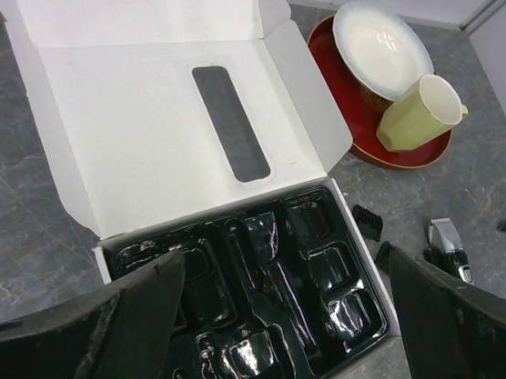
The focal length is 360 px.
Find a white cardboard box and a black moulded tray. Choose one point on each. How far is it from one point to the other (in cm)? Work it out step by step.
White cardboard box: at (140, 164), depth ≈ 34.6 cm
Black moulded tray: at (281, 305), depth ≈ 37.2 cm
Gap across the image ≈ 19.8 cm
Depth gap = 37.2 - 34.6 = 2.6 cm
Straight-line distance = √(gap across the image² + depth gap²) = √(19.8² + 2.6²) = 20.0 cm
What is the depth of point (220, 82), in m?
0.42
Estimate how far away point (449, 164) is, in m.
0.64
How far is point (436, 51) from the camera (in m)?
0.75
